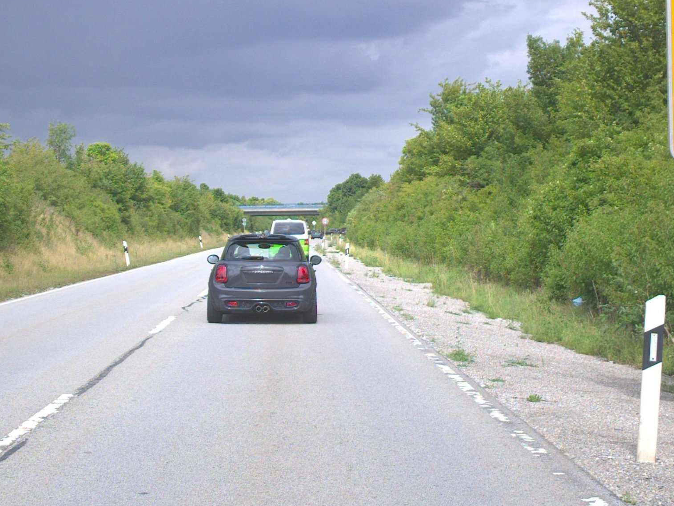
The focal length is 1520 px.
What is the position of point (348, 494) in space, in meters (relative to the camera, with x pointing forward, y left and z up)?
(8.67, -0.07, -1.36)

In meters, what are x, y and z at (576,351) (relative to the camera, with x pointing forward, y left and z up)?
(22.14, -3.47, -1.41)

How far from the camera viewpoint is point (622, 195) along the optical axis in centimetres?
3003

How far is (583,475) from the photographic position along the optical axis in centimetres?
947

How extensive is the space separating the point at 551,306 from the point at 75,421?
19.7 m

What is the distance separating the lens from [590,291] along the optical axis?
28.6 meters

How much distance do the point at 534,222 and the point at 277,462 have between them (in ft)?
106

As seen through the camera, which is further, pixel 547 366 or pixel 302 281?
pixel 302 281

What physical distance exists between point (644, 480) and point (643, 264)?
46.4ft

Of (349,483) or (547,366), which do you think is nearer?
(349,483)

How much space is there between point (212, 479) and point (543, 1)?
5.53 m

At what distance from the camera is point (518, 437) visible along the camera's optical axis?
11.0m

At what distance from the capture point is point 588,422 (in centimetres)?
1217

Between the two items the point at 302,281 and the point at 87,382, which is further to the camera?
the point at 302,281

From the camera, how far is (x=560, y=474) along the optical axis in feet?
31.0

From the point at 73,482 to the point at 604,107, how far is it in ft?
104

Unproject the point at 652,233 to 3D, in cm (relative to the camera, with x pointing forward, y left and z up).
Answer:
(2195, -453, 28)

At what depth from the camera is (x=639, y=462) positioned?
9.90m

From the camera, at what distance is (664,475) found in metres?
9.52

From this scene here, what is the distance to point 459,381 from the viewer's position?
1510 cm

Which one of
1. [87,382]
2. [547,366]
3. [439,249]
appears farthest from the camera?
[439,249]

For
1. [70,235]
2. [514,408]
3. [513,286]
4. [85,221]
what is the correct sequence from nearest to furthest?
[514,408] → [513,286] → [70,235] → [85,221]

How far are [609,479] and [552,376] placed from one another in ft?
22.1
